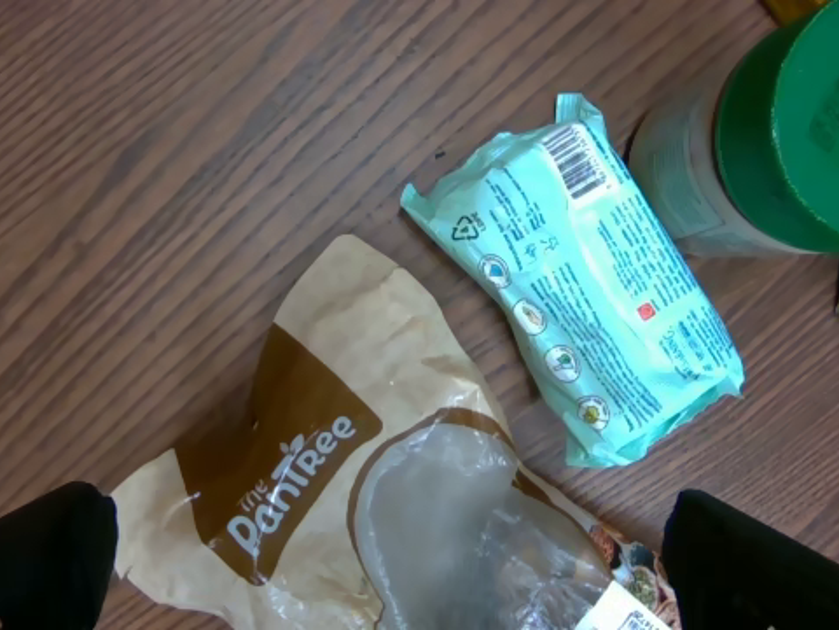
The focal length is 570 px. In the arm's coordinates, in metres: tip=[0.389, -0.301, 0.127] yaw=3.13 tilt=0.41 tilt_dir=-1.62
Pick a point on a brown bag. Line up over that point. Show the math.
Brown bag: pixel (318, 429)
Spot straight below the gripper: (374, 402)
Gap right in the picture ≈ -0.019 m
Gap up in the picture ≈ -0.008 m
Picture right, in the arm's axes = (cos(yaw), sin(yaw)) = (cos(3.13), sin(3.13)) = (-1.000, 0.012)
Picture up, in the arm's axes = (-sin(yaw), cos(yaw)) = (-0.012, -1.000)
Move = gap right * picture right + gap up * picture up = -0.019 * (-1.000, 0.012) + (-0.008) * (-0.012, -1.000) = (0.019, 0.008) m
Goal = tip + move = (0.389, -0.301) + (0.019, 0.008) = (0.408, -0.293) m
Distance to move = sqrt(0.019^2 + 0.008^2) = 0.021 m
Already lined up (within 0.02 m)? 0.021 >= 0.02, so no
